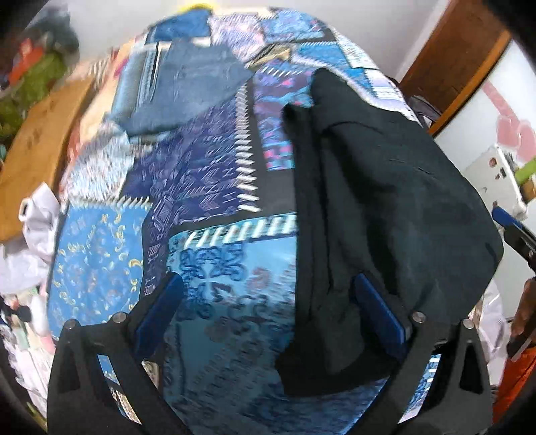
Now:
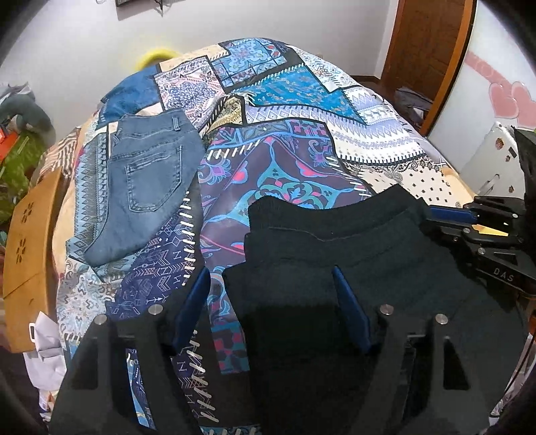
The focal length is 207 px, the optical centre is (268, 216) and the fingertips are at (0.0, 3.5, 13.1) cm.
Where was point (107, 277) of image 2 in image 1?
[138, 145]
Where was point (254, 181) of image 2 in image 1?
[297, 89]
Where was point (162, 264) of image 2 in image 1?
[214, 121]
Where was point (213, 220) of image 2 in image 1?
[266, 99]
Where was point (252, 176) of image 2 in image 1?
[296, 86]
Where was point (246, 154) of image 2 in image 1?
[291, 75]
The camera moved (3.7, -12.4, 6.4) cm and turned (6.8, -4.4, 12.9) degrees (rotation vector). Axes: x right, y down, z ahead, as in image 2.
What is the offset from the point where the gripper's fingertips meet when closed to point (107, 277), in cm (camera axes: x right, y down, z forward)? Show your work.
Match in image 1: (138, 145)
Lens distortion: too large to triangulate
Depth by eye ≈ 22.0 cm
Right of the camera ≈ -23.3 cm
Down from the camera ≈ 8.9 cm
Offset = (right, down, depth) − fingertips = (-23.3, 8.9, 22.0) − (0.0, 3.5, 13.1) = (-23.3, 5.4, 8.9) cm
Would closing now pinch that exact spot? no
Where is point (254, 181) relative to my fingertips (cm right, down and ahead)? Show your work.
Match in image 1: (297, 89)
Lens distortion: too large to triangulate
Depth by eye ≈ 21.4 cm
Right of the camera = (x − centre x) × depth ÷ focal length = (254 − 268) × 21.4 ÷ 207 = -1.4 cm
Down from the camera = (y − centre y) × depth ÷ focal length = (181 − 216) × 21.4 ÷ 207 = -3.6 cm
Offset = (right, down, depth) − fingertips = (-1.4, -3.6, 21.4) − (0.0, 3.5, 13.1) = (-1.4, -7.1, 8.3) cm
Would closing now pinch that exact spot? no
